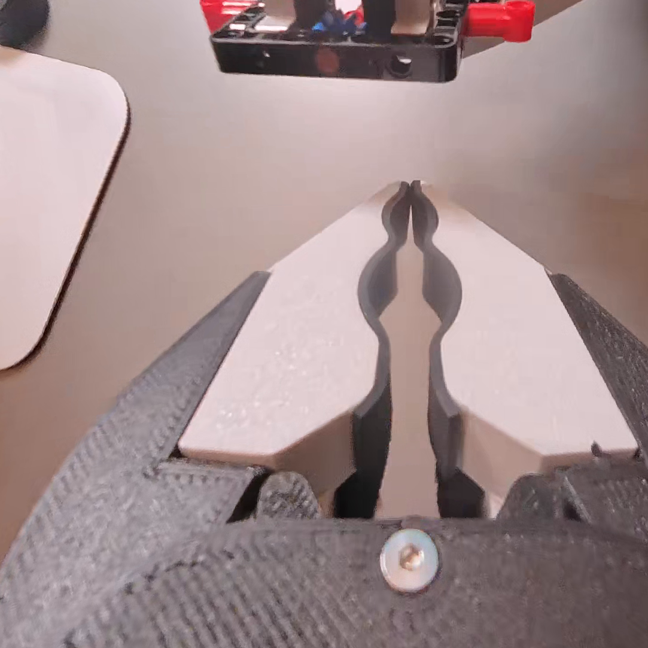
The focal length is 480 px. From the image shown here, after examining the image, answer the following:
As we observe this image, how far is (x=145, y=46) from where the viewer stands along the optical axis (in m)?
0.267

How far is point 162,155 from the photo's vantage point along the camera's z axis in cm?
26.4

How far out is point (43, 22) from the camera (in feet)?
0.953

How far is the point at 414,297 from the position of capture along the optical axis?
0.217 metres

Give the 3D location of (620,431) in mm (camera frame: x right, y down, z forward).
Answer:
(42, 15, 65)

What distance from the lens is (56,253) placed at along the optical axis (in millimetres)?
282

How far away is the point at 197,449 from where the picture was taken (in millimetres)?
73

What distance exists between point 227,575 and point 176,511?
0.043 ft

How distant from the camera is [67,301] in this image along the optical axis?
28.4cm

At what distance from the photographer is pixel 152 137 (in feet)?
0.873

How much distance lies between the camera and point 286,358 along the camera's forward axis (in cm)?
8.3

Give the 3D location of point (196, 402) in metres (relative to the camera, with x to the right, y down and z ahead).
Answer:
(-0.017, 0.010, 0.079)

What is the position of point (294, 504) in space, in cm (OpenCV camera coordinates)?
(-0.2, 2.1, 6.5)
